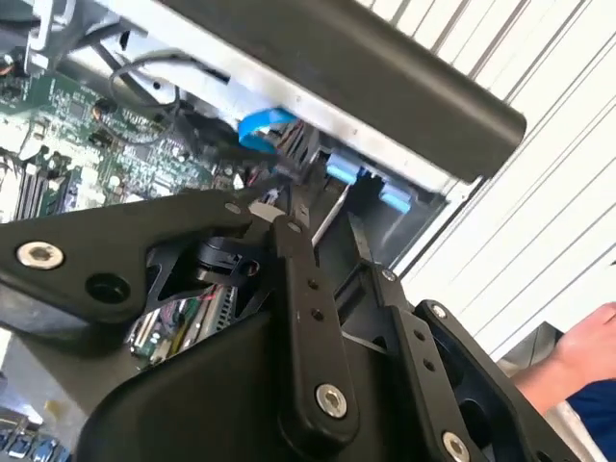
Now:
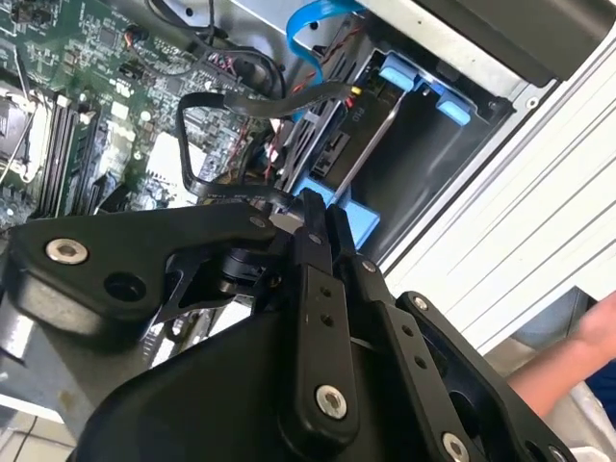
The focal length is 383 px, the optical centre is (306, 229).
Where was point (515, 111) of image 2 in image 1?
[449, 203]
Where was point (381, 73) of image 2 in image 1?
[327, 168]
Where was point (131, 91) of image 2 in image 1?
[100, 158]
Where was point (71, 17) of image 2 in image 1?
[41, 92]
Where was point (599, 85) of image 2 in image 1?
[540, 146]
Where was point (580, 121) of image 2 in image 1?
[528, 178]
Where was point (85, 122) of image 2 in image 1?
[54, 189]
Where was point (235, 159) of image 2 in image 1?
hidden
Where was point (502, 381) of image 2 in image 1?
on the gripper
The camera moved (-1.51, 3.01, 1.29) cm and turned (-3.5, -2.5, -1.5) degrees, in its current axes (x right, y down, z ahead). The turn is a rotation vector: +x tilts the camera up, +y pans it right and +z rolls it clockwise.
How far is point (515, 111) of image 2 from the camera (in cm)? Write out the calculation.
Match in image 1: (449, 203)
Lens distortion: small
Without the rotation = (449, 203) rotated by (3.5, 2.5, 1.5) degrees = (470, 183)
Disparity in y = 183 - 111 = 72 px
Pixels from centre = 183 - 229 = -46 px
Depth = (focal length * move down - pixels from centre * move ahead) / disparity = (383 * 3.01 - (-46) * 1.29) / 72 = (1152.83 - (-59.34)) / 72 = 1212.17 / 72 = 16.8 cm
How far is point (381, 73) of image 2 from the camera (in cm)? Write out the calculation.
Match in image 1: (327, 168)
Lens distortion: small
Without the rotation = (327, 168) rotated by (3.5, 2.5, 1.5) degrees = (346, 144)
Disparity in y = 144 - 73 = 71 px
Pixels from centre = 144 - 229 = -85 px
Depth = (focal length * move down - pixels from centre * move ahead) / disparity = (383 * 3.01 - (-85) * 1.29) / 71 = (1152.83 - (-109.65)) / 71 = 1262.48 / 71 = 17.8 cm
